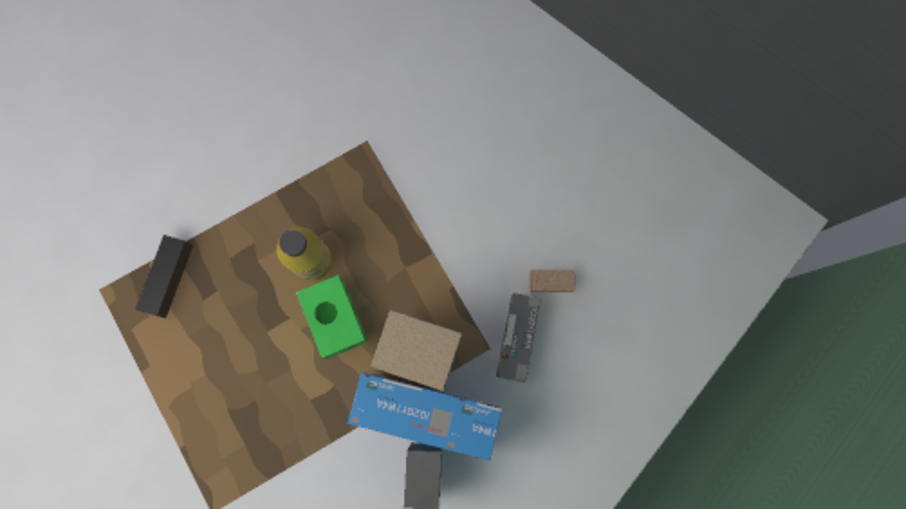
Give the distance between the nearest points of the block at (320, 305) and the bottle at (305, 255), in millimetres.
13 mm

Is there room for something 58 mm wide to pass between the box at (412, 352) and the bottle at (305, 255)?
yes

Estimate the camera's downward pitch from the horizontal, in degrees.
80°

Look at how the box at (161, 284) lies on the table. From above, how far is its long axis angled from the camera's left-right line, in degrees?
73°

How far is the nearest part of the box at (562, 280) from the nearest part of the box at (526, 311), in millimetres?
10 mm

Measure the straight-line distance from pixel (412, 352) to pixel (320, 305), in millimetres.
204 mm

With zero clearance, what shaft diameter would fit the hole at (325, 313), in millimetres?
29 mm

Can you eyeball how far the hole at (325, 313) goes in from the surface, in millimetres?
38 mm

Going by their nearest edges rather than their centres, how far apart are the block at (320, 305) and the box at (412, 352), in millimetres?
33 mm

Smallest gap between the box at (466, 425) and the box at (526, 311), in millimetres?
35 mm

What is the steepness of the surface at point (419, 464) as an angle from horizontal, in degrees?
0°

